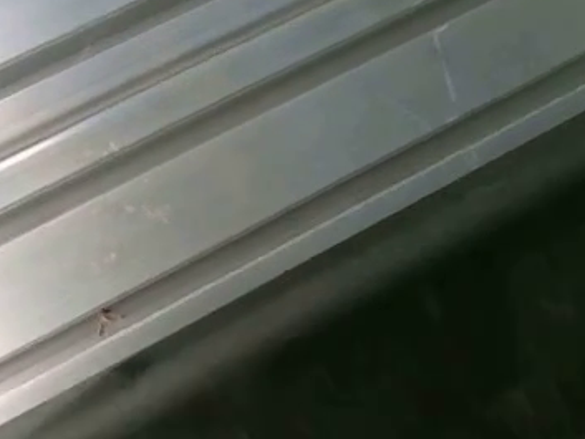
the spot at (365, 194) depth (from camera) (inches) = 8.6
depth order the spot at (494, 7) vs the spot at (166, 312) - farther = spot at (494, 7)
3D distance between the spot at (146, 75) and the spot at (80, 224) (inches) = 2.0
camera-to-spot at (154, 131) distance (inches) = 8.2
